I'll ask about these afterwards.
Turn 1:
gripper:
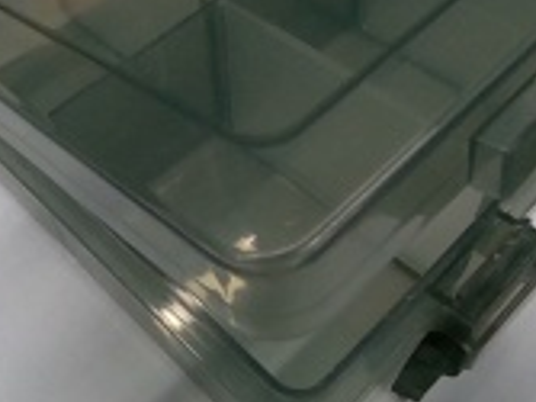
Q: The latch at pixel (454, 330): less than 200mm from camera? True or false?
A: True.
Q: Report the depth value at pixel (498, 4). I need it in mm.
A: 150
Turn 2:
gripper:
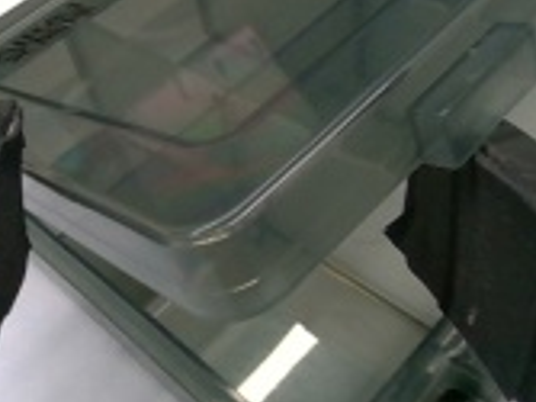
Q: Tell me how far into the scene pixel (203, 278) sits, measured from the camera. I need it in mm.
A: 86
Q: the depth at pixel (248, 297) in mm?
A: 89
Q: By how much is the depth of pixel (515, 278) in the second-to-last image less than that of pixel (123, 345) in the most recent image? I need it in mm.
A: 55
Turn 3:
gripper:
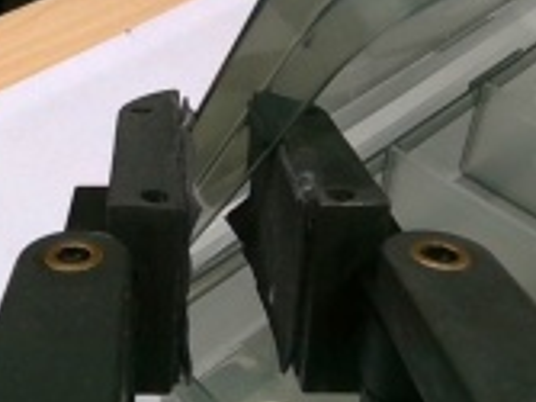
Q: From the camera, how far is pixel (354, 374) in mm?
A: 88
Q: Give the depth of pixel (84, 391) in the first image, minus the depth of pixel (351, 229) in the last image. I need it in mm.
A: 54
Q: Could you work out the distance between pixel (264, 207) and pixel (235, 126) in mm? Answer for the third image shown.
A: 11
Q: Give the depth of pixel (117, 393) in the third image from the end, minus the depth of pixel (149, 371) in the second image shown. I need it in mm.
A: -23
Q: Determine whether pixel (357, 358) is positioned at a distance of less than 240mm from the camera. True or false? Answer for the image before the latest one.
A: True.
